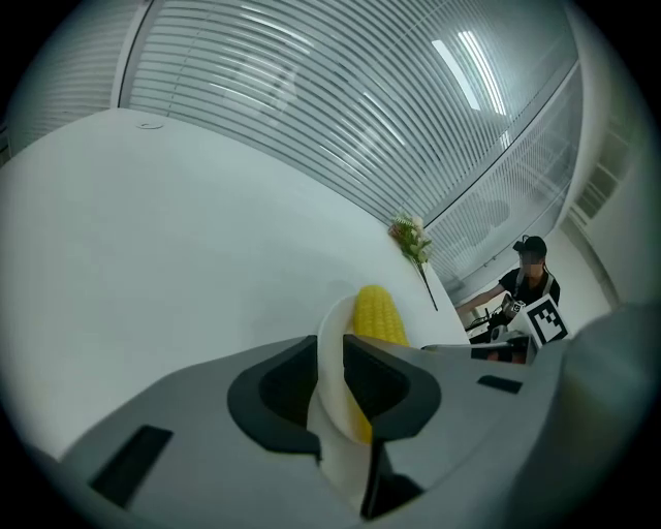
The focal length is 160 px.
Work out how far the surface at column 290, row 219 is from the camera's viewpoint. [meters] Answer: 0.222
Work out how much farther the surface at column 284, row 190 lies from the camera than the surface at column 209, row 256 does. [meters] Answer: 0.147
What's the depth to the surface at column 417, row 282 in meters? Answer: 0.396
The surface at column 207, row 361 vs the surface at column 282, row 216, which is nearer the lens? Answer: surface at column 207, row 361
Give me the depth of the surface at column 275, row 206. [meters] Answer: 0.218
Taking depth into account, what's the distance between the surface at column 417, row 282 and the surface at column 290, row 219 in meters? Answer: 0.365
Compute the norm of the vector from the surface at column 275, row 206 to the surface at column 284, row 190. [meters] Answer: 0.066
